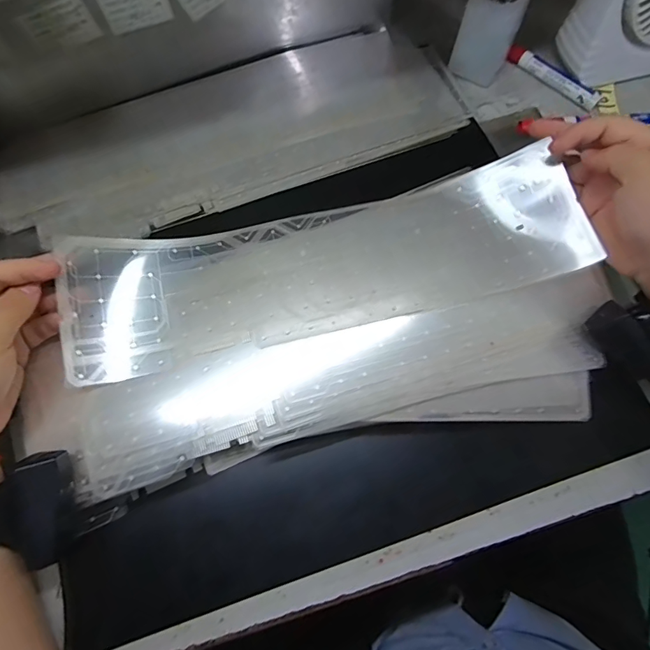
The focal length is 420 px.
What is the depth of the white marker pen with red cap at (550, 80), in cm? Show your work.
Edges: (509, 49), (596, 105)
Real size ~ 11.5 cm
Size in pixels = sqrt((596 - 509)**2 + (105 - 49)**2) = 103 px
Distance from the camera = focal length * real size / size in pixels = 420 * 11.5 / 103 = 46.9 cm
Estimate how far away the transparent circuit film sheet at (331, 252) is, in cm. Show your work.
Edges: (59, 329), (590, 220)
Real size ~ 43.3 cm
Size in pixels = sqrt((590 - 59)**2 + (329 - 220)**2) = 542 px
Distance from the camera = focal length * real size / size in pixels = 420 * 43.3 / 542 = 33.6 cm
